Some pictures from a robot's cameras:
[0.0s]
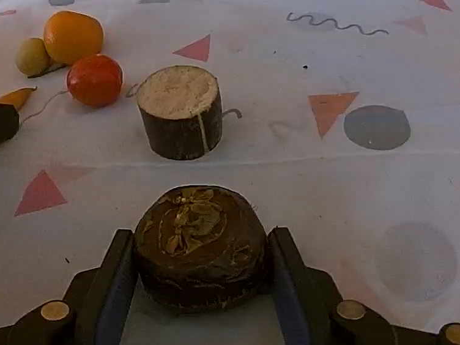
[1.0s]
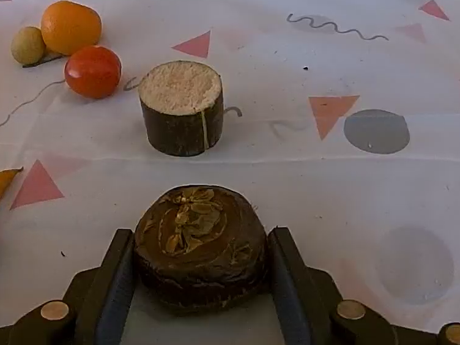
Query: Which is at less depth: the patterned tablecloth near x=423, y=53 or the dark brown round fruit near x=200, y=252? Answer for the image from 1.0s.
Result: dark brown round fruit
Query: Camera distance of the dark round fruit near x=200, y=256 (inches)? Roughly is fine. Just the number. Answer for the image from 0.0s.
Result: 4
